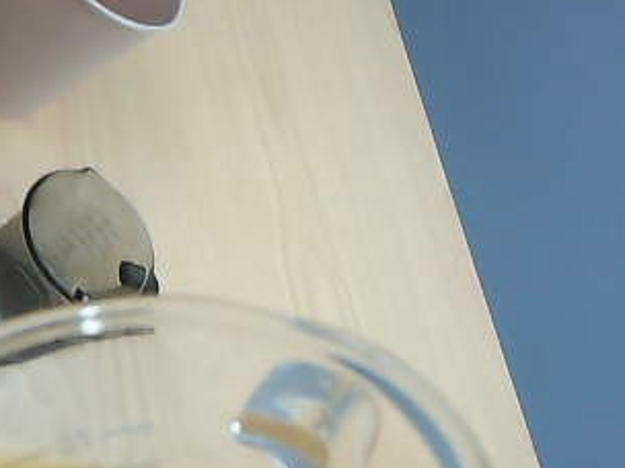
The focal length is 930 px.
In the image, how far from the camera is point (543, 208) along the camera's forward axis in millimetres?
676

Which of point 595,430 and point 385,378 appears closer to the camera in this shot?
point 385,378

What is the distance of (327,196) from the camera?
59.8 centimetres

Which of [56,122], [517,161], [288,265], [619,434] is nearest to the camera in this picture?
[56,122]

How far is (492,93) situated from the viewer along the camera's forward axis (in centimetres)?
71.7

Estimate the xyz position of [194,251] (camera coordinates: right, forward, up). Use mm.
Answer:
(-61, 484, -9)

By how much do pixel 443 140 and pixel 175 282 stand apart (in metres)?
0.340

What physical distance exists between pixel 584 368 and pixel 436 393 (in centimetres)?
11.8

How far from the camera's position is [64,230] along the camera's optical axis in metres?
0.379

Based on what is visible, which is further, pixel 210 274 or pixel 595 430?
pixel 595 430

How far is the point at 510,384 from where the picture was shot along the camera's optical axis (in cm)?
67.3

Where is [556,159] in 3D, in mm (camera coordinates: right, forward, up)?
(171, 675, 52)

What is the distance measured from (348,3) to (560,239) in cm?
24.1

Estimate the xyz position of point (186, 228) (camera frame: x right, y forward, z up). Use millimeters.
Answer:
(-66, 485, 3)

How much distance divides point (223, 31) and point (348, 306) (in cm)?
18.7

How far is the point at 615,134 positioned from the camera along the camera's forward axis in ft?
2.131

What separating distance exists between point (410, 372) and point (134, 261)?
0.815ft

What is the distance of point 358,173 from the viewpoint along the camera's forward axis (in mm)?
639

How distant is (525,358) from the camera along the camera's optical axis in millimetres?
671

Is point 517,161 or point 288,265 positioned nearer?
point 288,265

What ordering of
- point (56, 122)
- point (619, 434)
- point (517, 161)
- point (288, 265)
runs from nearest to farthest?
point (56, 122), point (288, 265), point (619, 434), point (517, 161)

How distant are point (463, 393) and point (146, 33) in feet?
1.134

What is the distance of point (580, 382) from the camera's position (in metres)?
0.642
